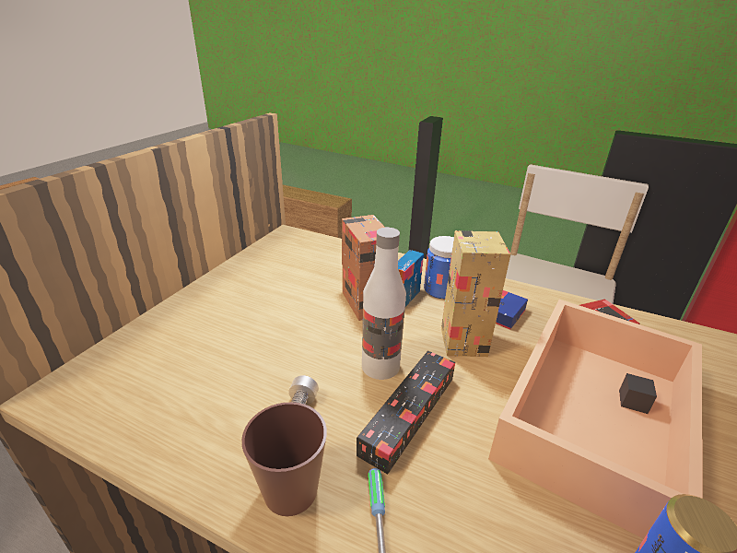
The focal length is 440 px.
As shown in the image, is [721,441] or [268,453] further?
[721,441]

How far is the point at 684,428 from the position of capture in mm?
527

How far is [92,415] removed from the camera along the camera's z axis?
1.943 ft

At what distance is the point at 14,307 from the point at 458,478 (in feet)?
2.03

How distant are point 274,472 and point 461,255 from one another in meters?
0.37

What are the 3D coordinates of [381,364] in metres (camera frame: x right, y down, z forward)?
(0.020, 0.130, 0.647)

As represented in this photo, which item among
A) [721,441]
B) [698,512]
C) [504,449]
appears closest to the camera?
[698,512]

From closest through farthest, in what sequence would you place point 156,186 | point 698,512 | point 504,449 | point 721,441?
point 698,512 < point 504,449 < point 721,441 < point 156,186

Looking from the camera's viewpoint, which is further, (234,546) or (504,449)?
(504,449)

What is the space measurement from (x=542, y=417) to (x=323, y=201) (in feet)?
5.58

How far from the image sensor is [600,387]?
657 mm

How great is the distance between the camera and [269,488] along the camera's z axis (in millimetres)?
445

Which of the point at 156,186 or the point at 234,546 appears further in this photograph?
the point at 156,186

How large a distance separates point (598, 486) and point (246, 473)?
1.303 ft

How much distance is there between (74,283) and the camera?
2.152 feet

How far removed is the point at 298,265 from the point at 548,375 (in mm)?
537

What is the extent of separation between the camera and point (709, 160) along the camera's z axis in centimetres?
148.2

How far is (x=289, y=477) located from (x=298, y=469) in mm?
14

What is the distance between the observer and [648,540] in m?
0.39

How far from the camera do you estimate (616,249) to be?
1.69 m

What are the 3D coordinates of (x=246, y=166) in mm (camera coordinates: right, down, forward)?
(-262, -236, 942)

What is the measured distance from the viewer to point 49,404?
0.61m

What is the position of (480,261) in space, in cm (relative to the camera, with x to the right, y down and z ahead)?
(15.8, -2.1, 62.0)
